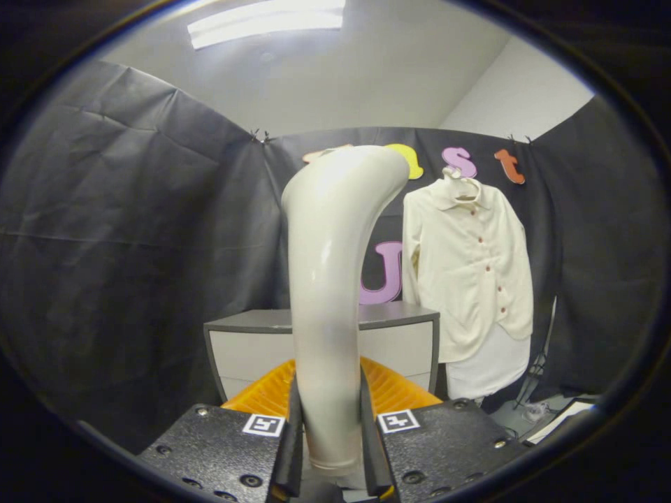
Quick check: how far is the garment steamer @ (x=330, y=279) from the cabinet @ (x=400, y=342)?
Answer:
Just about 40.3 centimeters.
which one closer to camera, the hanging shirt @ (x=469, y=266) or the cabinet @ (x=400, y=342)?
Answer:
Closer: the cabinet
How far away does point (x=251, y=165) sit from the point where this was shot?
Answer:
Looks like 95.1 centimeters.
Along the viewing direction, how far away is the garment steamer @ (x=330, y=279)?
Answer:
The garment steamer @ (x=330, y=279) sits about 10.1 centimeters away.
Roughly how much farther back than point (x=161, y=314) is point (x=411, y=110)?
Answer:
Close to 145.6 centimeters.
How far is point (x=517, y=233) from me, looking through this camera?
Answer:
Point (x=517, y=233) sits about 59.3 centimeters away.
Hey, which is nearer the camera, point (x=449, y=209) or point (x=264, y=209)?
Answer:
That's point (x=449, y=209).
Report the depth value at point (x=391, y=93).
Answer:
Roughly 179.0 centimeters.
